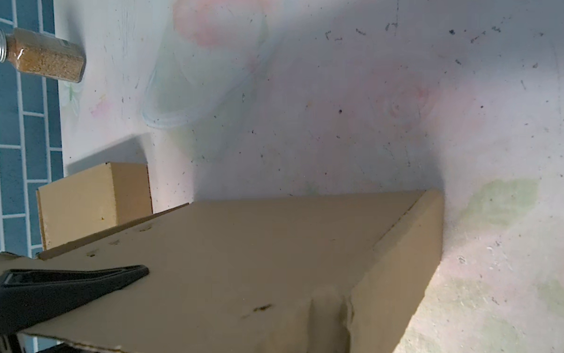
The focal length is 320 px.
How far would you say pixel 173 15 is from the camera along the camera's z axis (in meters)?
0.42

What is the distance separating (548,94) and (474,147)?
0.05 metres

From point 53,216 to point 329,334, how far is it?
0.61 meters

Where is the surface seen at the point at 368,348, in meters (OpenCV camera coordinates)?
(0.034, 0.062, 0.117)

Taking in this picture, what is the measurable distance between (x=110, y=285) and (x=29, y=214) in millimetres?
640

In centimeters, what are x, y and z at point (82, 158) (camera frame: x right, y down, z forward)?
(-36.4, -2.8, 60.2)

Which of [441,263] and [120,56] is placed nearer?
[441,263]

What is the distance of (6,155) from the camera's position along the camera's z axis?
64.3 cm

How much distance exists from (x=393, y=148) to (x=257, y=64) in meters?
0.17

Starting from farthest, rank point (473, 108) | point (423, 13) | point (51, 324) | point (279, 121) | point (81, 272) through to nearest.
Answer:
point (279, 121), point (423, 13), point (473, 108), point (81, 272), point (51, 324)

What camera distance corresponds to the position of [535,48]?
0.20 metres

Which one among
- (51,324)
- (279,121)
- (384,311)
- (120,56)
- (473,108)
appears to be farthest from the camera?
(120,56)

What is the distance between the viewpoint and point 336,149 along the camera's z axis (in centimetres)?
28.2

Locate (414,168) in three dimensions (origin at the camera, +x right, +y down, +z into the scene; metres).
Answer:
(0.102, -0.004, 0.241)

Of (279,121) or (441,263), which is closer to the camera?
(441,263)

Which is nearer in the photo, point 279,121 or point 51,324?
point 51,324

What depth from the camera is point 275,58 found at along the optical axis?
0.32 meters

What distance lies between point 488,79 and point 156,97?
0.39 meters

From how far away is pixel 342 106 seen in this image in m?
0.28

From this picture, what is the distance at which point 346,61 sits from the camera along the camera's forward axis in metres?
0.28

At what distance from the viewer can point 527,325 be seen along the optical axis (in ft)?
0.64

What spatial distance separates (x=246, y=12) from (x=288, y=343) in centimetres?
33.1

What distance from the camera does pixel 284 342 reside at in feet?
0.28
